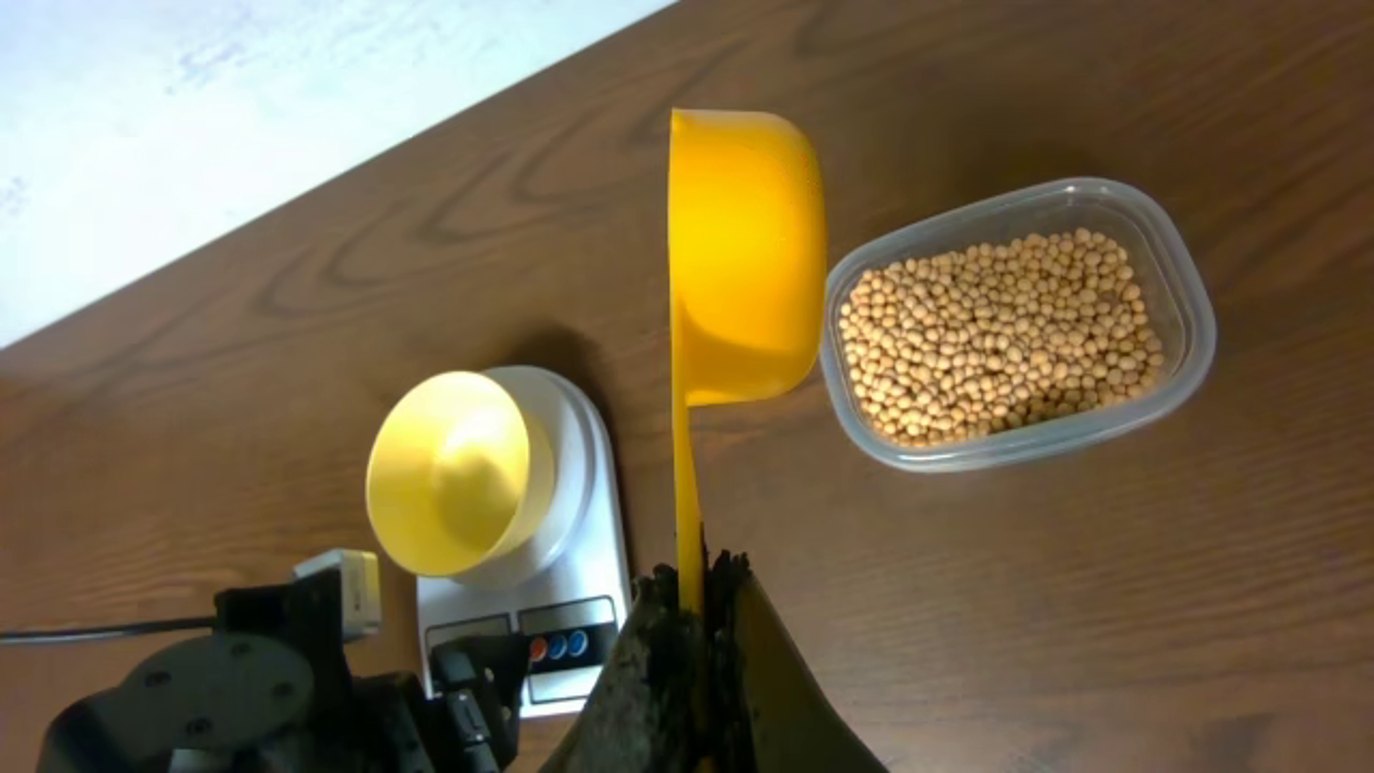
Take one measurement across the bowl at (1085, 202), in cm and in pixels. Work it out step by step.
Real size ~ 12.1 cm
Opposite edges: (971, 204), (1054, 453)
Size in pixels = sqrt((1054 - 971)**2 + (453 - 204)**2) = 262 px
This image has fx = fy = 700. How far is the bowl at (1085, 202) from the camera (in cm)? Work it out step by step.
Depth = focal length * real size / size in pixels = 700 * 12.1 / 262 = 32.3 cm
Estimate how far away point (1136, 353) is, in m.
0.318
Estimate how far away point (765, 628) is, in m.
0.075
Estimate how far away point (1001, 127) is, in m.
0.412
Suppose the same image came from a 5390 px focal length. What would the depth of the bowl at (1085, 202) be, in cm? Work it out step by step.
Depth = focal length * real size / size in pixels = 5390 * 12.1 / 262 = 248.9 cm
